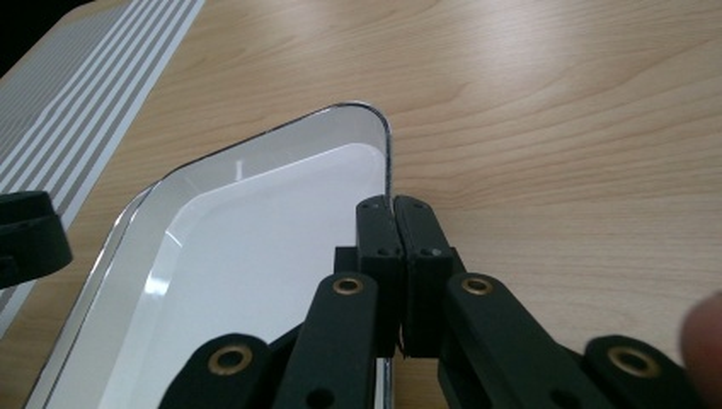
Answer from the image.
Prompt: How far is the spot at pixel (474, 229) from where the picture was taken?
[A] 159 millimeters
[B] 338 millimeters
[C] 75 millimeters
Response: A

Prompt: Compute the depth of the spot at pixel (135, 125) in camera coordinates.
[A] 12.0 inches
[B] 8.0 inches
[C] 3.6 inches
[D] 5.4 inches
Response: A

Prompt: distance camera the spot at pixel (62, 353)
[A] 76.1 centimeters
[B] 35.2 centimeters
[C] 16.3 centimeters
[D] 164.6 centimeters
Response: C

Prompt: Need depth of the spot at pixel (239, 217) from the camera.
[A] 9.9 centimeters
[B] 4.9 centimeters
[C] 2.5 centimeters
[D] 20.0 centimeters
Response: D

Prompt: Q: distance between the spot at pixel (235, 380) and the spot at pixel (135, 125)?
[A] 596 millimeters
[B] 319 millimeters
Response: B

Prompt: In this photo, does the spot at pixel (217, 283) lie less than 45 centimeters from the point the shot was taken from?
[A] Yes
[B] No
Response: A

